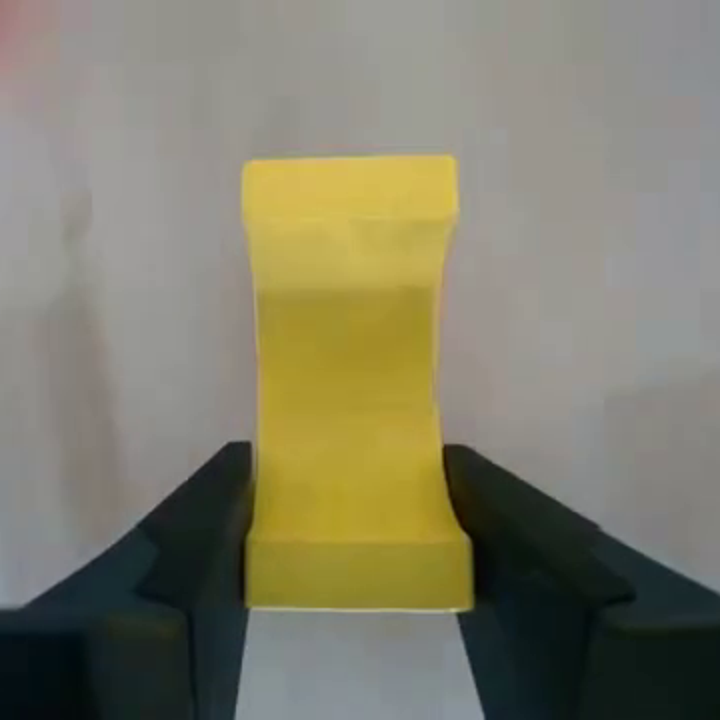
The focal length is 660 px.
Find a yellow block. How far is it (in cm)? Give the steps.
Pixel: (357, 539)
Edges: (354, 159), (359, 609)
Span in pixels = √((359 − 354)² + (609 − 159)²) = 450 px
Actual span ≈ 5.9 cm
Distance from the camera = focal length × actual span ÷ span in pixels = 660 × 5.9 ÷ 450 = 8.7 cm
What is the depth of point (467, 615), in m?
0.086
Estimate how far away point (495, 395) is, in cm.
12.1
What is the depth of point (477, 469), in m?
0.090
